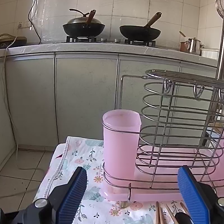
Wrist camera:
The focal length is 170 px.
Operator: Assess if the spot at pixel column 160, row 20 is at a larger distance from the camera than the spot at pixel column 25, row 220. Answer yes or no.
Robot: yes
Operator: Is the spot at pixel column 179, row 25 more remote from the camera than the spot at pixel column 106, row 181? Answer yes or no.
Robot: yes
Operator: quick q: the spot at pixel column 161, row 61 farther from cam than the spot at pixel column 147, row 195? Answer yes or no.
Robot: yes
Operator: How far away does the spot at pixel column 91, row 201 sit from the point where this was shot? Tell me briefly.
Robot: 0.297 metres or so.
